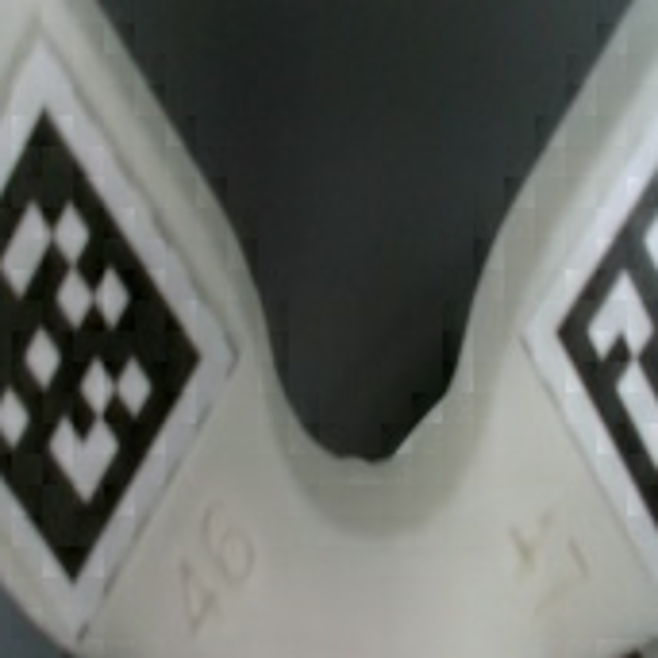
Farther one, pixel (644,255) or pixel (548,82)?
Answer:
pixel (548,82)
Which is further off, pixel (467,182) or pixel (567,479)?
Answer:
pixel (467,182)
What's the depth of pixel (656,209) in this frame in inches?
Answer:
~2.4 inches
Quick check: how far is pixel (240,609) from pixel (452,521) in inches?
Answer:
~1.0 inches
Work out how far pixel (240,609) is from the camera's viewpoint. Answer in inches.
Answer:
~2.7 inches
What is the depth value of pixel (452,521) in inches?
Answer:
~2.6 inches
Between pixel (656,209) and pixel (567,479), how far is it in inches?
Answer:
~0.7 inches
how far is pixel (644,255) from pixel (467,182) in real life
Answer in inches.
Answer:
~3.7 inches
